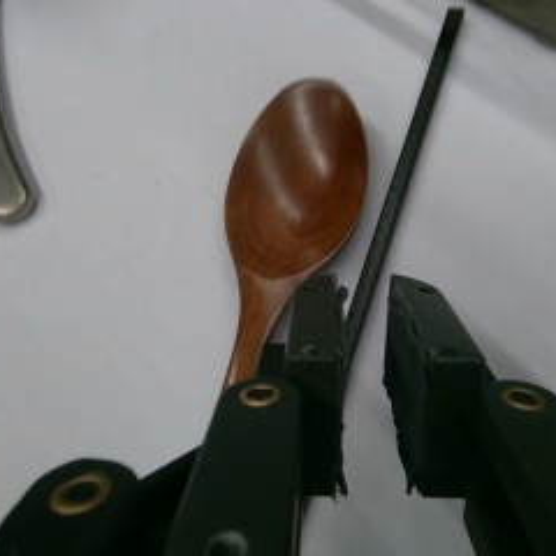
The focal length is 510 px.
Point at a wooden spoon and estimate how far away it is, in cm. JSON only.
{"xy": [290, 184], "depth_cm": 14.5}
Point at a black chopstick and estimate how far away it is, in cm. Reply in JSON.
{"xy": [401, 163], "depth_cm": 15.9}
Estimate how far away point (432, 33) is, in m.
0.182
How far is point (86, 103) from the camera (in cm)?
19.2
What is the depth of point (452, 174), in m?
0.155
